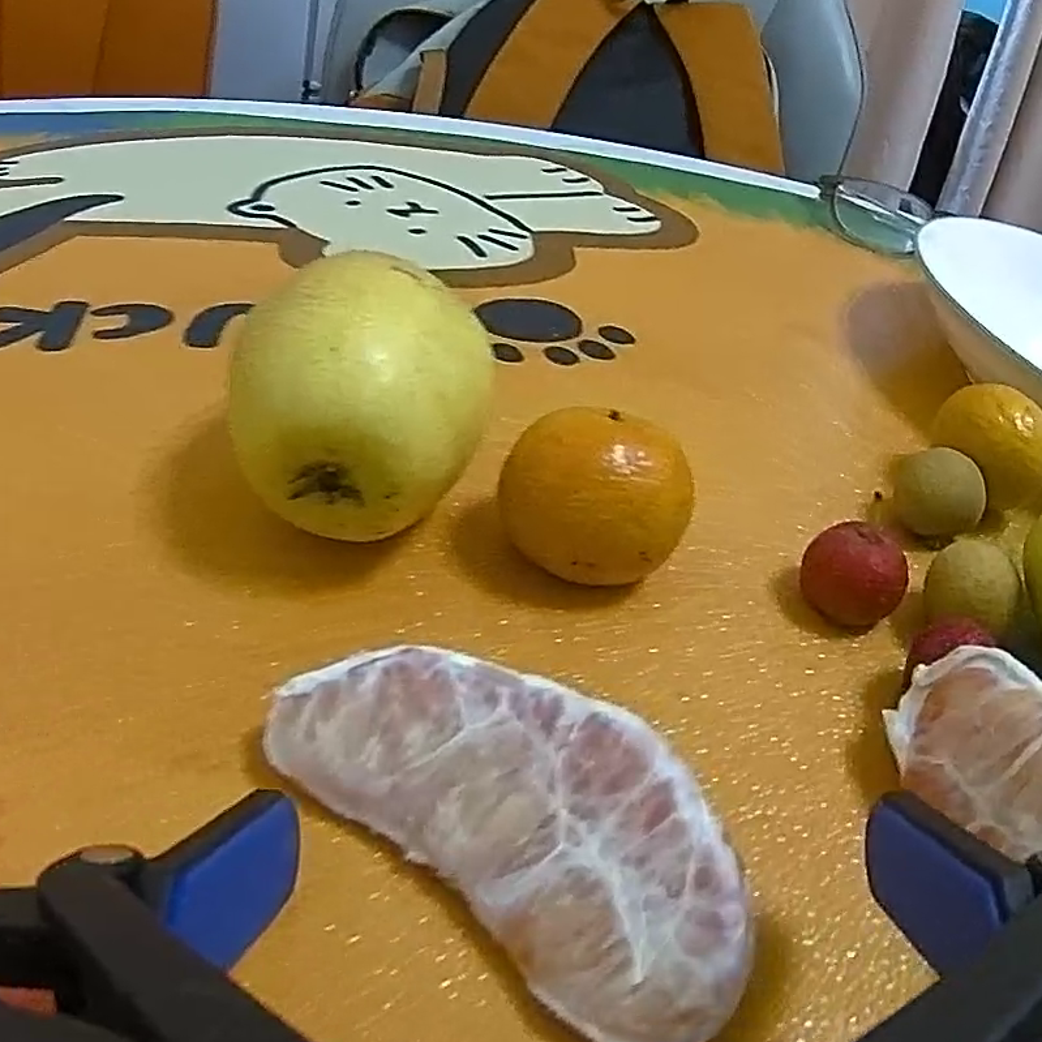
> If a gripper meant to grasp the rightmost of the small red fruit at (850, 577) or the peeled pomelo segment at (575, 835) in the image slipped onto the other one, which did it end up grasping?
the peeled pomelo segment
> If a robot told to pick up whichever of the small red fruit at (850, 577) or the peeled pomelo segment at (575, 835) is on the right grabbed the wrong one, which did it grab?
the peeled pomelo segment
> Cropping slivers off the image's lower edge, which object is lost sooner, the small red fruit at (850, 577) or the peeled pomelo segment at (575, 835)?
the peeled pomelo segment
